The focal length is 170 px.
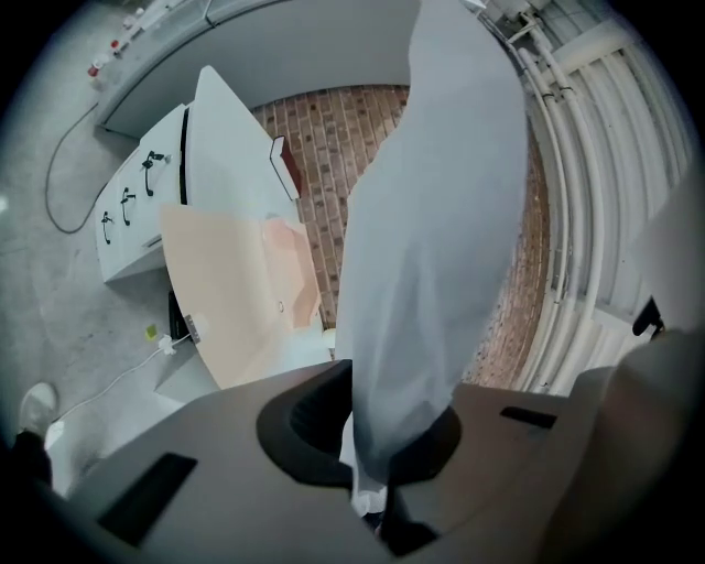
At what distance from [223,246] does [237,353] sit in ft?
0.64

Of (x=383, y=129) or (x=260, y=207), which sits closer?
(x=260, y=207)

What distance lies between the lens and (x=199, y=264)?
202 millimetres

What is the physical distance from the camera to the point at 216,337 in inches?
8.37

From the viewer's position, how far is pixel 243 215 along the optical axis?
33.7 cm

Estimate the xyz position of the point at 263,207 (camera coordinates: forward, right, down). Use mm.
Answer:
(444, -262, -223)

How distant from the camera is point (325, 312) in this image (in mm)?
974

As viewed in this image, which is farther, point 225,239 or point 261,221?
point 261,221

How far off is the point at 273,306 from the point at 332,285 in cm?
51.8

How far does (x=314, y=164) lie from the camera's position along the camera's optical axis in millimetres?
754

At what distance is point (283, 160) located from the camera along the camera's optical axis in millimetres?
520

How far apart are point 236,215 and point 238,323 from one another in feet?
0.75

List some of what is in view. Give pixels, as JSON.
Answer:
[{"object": "paper", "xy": [430, 221]}]

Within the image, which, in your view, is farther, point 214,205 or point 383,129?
point 383,129

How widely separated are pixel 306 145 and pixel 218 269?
2.769 ft

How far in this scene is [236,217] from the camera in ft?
1.01

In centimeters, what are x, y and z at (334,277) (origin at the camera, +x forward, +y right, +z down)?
(92.0, -9.5, -2.7)

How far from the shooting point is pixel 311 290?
2.294ft
